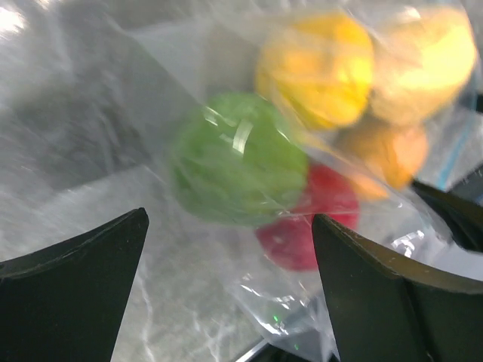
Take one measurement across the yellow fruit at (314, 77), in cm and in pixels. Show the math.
Actual size ≈ 5.9 cm
Opposite edges: (290, 111), (355, 22)
Size in the image = √((355 - 290)² + (111 - 22)²) = 110 px
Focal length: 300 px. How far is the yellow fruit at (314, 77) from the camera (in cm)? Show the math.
Distance from the camera = focal length · actual size / size in the image = 300 · 5.9 / 110 = 16.1 cm
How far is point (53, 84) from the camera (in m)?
0.144
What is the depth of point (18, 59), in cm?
13.4
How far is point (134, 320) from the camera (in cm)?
23.0
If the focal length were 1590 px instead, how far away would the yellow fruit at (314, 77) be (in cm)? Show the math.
Distance from the camera = focal length · actual size / size in the image = 1590 · 5.9 / 110 = 85.3 cm
